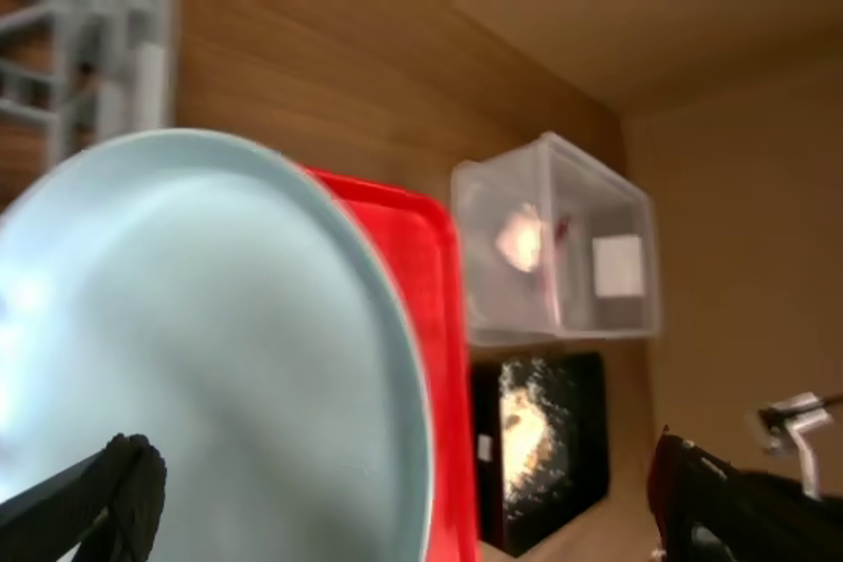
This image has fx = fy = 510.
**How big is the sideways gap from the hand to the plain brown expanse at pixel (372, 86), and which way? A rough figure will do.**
1 in left

